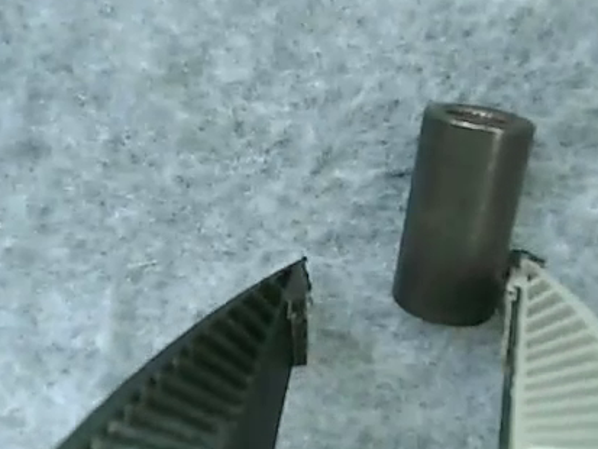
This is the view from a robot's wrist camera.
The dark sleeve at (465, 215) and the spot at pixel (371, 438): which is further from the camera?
spot at pixel (371, 438)

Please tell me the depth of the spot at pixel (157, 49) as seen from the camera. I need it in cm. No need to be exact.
14

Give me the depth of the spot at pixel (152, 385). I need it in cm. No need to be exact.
10

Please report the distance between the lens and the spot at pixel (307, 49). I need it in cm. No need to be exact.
13

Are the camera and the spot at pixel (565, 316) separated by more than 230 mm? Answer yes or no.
No

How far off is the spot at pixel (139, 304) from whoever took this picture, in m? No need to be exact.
0.16

